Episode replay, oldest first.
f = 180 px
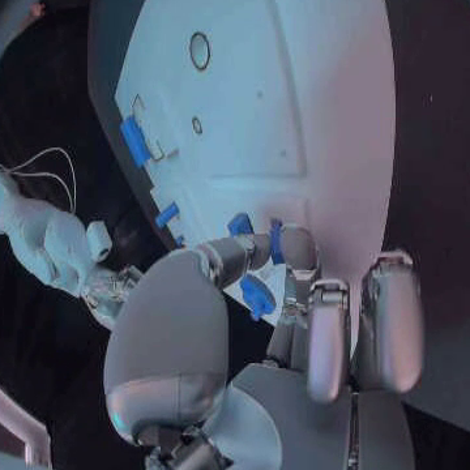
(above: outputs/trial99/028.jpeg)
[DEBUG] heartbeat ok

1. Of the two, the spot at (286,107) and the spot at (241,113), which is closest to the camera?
the spot at (286,107)
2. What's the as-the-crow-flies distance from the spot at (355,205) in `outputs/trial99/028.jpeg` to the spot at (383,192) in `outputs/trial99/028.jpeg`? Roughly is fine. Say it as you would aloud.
two centimetres
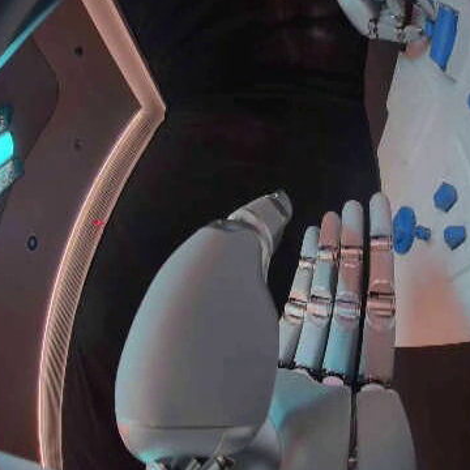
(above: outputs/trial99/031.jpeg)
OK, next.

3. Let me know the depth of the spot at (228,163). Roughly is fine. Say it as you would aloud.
ninety-nine centimetres
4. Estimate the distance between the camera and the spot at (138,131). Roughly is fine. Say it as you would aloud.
one hundred fifty-three centimetres
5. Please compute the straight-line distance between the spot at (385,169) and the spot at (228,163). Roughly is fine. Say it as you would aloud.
eighty-two centimetres
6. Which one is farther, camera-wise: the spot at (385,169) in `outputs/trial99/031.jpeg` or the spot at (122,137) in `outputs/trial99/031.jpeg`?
the spot at (122,137) in `outputs/trial99/031.jpeg`
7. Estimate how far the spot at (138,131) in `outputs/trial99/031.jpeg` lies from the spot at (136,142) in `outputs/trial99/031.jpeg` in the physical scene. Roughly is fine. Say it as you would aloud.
eleven centimetres
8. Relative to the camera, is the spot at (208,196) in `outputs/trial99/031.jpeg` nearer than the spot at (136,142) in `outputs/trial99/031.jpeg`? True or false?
true
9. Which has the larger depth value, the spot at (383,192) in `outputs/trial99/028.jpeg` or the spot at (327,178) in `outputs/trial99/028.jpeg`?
the spot at (327,178) in `outputs/trial99/028.jpeg`
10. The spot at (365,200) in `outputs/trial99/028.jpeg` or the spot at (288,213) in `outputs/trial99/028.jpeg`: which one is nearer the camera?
the spot at (365,200) in `outputs/trial99/028.jpeg`
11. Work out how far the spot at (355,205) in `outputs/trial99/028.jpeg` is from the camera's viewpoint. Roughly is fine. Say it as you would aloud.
nine centimetres
